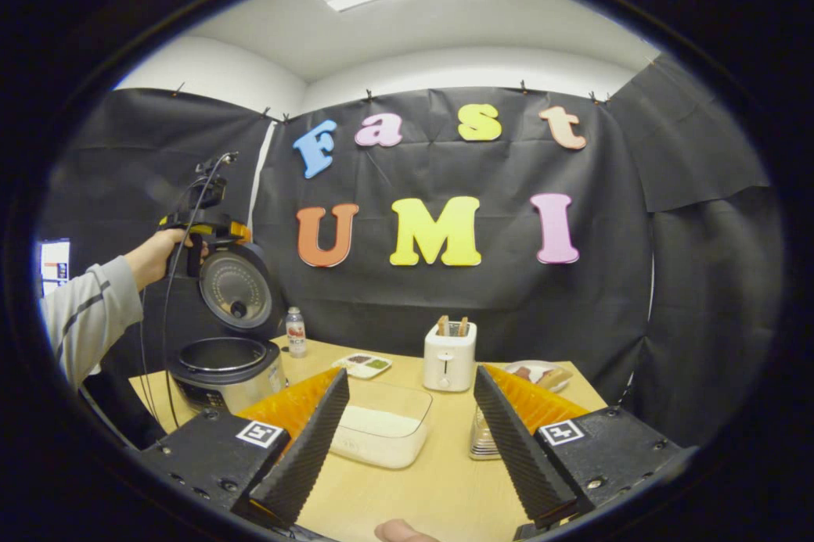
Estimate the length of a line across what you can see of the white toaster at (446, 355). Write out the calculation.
Actual size ≈ 12.8 cm
Edges: (424, 355), (474, 357)
Apparent size = √((474 − 424)² + (357 − 355)²) = 50 px
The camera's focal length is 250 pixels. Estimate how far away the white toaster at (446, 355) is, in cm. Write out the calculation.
Distance = focal length × actual size ÷ apparent size = 250 × 12.8 ÷ 50 = 64.0 cm
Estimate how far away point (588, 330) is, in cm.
76.6
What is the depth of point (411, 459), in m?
0.299
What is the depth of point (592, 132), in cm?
75.6
